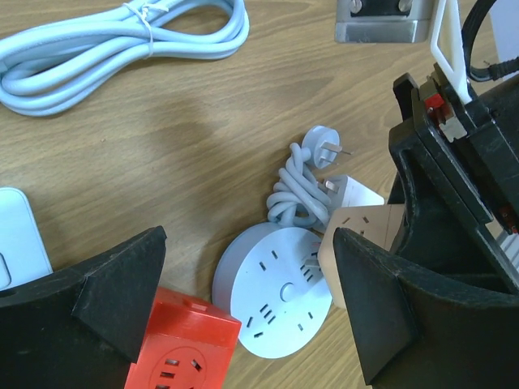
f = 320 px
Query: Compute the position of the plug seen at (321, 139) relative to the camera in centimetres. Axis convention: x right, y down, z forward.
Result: (5.1, -5.1, 27.1)
